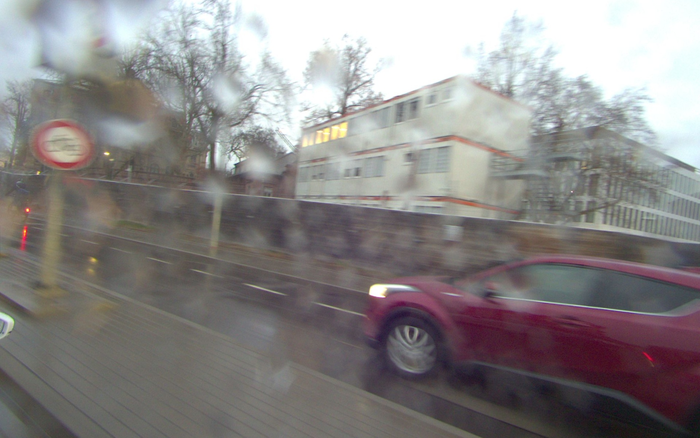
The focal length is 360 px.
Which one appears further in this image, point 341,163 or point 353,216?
point 341,163

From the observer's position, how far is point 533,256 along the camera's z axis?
9773 mm

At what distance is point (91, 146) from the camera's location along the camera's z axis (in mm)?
4702

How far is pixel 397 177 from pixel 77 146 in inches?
659

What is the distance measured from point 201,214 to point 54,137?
1271cm

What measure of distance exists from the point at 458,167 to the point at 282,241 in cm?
898

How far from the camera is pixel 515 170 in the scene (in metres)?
17.3

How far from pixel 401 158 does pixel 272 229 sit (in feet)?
29.4

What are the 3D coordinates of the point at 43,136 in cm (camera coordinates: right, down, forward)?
(-366, -106, 428)

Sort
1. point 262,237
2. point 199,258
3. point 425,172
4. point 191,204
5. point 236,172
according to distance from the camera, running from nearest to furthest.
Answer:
point 199,258, point 262,237, point 191,204, point 425,172, point 236,172

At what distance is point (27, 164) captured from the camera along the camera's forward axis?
428 centimetres

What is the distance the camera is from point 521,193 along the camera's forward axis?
2006 cm

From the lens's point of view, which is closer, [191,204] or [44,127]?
[44,127]

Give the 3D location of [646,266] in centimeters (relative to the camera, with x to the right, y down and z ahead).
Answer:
(946, 117, 1154)

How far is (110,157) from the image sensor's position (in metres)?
4.78

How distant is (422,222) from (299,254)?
4899mm

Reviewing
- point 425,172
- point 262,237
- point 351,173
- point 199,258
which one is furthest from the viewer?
point 351,173

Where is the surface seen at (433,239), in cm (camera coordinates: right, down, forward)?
(249, 31, 1092)

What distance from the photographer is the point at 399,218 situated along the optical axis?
11546 mm

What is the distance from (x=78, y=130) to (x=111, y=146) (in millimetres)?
379

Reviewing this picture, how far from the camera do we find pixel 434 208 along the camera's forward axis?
17650 mm

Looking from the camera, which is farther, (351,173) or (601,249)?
(351,173)

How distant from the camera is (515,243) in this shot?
9.86 metres
